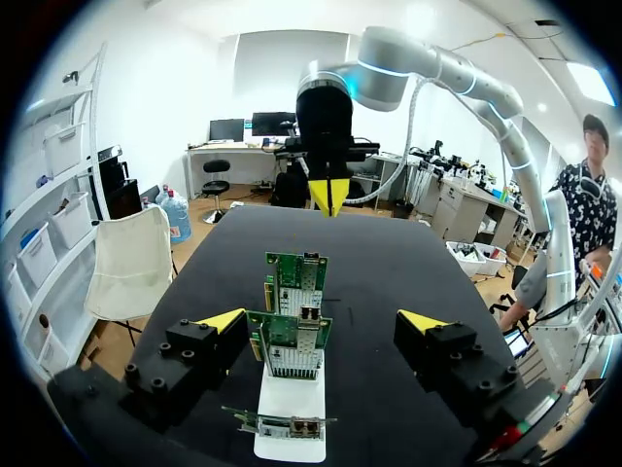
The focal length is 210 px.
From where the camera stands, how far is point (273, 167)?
288.5 cm

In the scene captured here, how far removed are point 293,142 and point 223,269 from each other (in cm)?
28.2

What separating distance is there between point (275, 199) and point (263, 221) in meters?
1.808

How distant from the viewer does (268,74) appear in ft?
7.110

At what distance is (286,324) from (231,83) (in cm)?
342.2

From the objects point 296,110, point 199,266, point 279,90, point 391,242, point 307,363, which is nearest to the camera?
point 307,363

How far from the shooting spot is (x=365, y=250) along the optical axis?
498 millimetres

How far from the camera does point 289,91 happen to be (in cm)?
232.8

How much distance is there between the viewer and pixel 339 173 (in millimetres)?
234

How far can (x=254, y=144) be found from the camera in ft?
7.700

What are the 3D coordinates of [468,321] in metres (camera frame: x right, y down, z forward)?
(0.301, 0.169, 0.309)

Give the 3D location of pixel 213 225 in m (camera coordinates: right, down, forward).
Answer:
(-1.150, -0.138, 1.982)

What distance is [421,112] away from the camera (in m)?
2.328

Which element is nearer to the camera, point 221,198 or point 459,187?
point 459,187

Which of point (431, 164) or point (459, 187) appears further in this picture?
point (431, 164)

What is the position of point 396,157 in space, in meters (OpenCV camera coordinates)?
(1.005, -1.078, 2.444)

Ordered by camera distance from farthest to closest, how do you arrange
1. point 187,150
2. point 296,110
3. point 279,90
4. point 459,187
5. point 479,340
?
point 279,90, point 187,150, point 459,187, point 479,340, point 296,110

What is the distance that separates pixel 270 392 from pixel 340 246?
1.212 ft

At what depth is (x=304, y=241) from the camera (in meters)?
0.502

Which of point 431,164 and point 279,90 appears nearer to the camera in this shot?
point 431,164

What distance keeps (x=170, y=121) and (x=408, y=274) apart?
2771 mm

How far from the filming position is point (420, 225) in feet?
2.197

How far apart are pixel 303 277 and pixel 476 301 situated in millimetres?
420
